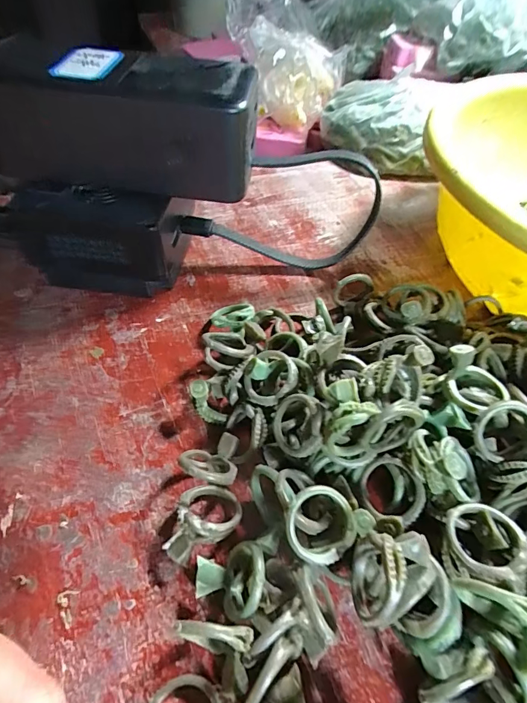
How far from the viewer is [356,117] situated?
32.1 centimetres

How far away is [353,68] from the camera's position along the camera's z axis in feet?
1.48

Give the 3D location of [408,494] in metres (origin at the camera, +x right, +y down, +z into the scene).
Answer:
(0.052, 0.052, 0.154)

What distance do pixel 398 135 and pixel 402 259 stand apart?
0.364 ft

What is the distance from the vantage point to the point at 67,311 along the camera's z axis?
0.22m

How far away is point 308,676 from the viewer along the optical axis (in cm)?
13.9

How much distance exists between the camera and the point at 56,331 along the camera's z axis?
0.21 m

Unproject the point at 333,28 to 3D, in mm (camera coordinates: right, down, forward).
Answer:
(79, -365, 452)

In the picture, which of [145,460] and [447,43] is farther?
[447,43]

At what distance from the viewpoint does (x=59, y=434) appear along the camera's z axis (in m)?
0.18

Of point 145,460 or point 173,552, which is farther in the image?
point 145,460

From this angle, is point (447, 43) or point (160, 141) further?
point (447, 43)

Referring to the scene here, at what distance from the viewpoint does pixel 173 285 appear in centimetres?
23.9

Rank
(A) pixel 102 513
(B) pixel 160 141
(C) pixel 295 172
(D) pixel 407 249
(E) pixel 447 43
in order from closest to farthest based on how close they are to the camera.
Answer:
(A) pixel 102 513 → (B) pixel 160 141 → (D) pixel 407 249 → (C) pixel 295 172 → (E) pixel 447 43

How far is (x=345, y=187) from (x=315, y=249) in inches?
3.11

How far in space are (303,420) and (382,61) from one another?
45.7 centimetres

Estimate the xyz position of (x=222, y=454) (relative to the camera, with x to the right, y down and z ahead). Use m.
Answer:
(-0.017, 0.042, 0.173)

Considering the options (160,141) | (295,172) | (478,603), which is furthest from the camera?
(295,172)

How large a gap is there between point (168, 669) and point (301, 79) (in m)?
0.37

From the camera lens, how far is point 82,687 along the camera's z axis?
133 millimetres

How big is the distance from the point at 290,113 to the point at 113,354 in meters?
0.27

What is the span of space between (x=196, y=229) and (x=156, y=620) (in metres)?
0.18

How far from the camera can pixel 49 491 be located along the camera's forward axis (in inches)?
6.59
